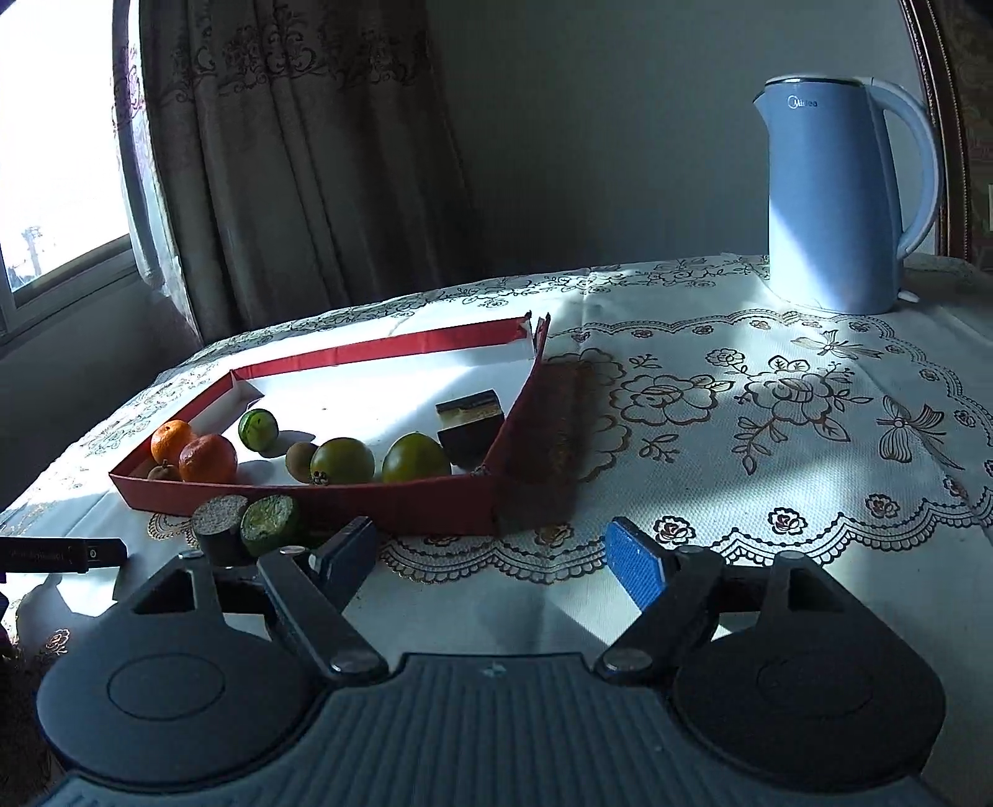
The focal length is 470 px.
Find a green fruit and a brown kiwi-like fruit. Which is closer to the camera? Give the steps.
Green fruit: at (415, 455), depth ≈ 22.0 cm
Brown kiwi-like fruit: at (305, 455), depth ≈ 25.5 cm
Comparison: 22.0 < 25.5
Answer: green fruit
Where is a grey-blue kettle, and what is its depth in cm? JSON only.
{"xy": [839, 242], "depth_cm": 31.2}
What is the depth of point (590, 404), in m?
0.283
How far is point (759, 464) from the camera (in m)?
0.203
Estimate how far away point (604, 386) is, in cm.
30.2
